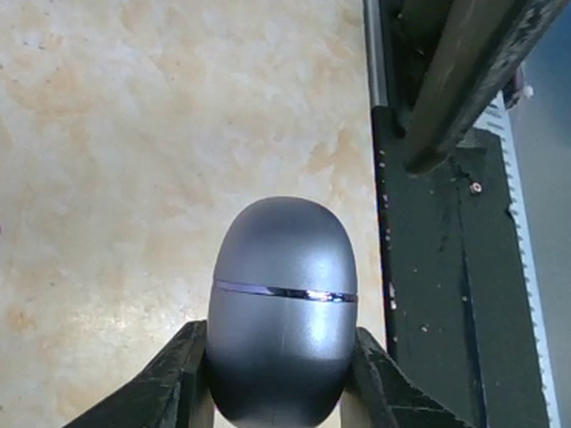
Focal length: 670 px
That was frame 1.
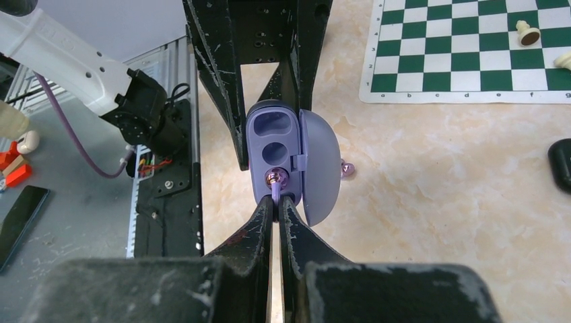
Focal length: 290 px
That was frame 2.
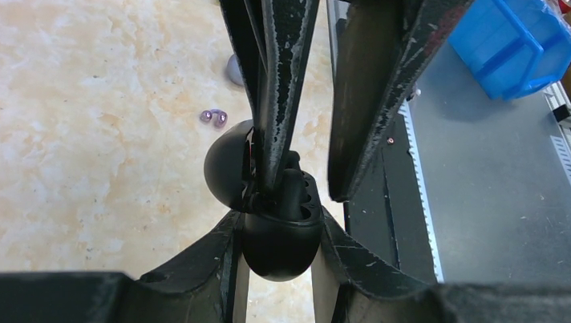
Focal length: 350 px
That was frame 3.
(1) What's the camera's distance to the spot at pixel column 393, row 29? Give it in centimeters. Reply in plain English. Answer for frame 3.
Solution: The image puts the spot at pixel column 393, row 29 at a depth of 8.8 cm.
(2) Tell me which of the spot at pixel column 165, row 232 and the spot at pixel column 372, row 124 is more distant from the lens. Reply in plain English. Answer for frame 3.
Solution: Of the pair the spot at pixel column 165, row 232 and the spot at pixel column 372, row 124, the one farther out is the spot at pixel column 165, row 232.
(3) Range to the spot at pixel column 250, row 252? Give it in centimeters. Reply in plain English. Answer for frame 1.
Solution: The range from the camera to the spot at pixel column 250, row 252 is 11.4 cm.
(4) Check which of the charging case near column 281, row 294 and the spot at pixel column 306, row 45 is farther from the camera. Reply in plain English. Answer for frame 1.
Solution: Between the charging case near column 281, row 294 and the spot at pixel column 306, row 45, the more distant from the lens is the spot at pixel column 306, row 45.
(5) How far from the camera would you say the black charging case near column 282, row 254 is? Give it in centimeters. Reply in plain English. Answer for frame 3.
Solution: In camera coordinates, the black charging case near column 282, row 254 has a depth of 9.7 cm.
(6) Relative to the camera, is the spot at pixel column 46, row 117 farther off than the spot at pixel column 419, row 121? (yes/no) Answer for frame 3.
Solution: No.
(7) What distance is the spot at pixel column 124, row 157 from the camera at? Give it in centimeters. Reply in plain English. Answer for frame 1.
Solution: The range from the camera to the spot at pixel column 124, row 157 is 36.9 cm.
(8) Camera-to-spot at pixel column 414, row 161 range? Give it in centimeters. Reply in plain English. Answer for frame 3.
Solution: The camera sees the spot at pixel column 414, row 161 at a depth of 50.3 cm.
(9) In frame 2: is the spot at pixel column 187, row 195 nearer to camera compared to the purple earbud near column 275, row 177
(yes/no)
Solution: No.
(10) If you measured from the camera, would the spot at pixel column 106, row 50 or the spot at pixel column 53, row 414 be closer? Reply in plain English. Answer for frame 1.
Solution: The spot at pixel column 106, row 50 and the spot at pixel column 53, row 414 differ in depth, and the closer of them is the spot at pixel column 53, row 414.
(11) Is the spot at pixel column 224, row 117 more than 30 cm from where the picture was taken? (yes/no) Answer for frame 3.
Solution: Yes.
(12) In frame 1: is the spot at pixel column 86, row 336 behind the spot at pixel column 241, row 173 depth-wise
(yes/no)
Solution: No.
